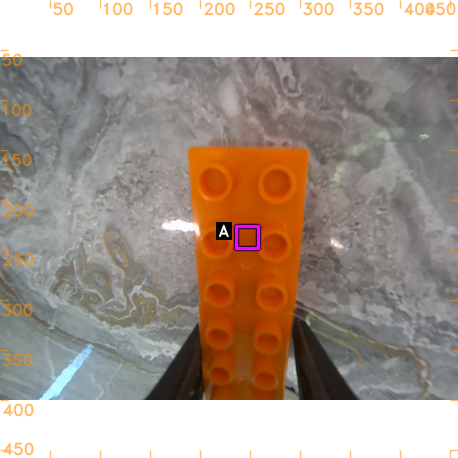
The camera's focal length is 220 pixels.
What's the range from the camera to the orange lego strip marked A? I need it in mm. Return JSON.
{"estimate_mm": 62}

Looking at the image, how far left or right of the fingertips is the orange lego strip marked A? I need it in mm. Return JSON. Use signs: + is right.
{"right_mm": -1}

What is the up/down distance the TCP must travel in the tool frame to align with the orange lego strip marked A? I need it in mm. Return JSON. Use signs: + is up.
{"up_mm": 54}

